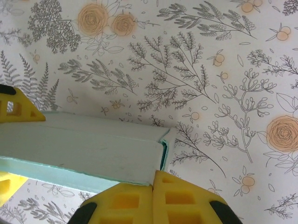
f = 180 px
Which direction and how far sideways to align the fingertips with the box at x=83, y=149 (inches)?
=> Left: 1.5 in
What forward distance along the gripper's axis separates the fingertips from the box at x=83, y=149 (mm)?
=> 12 mm
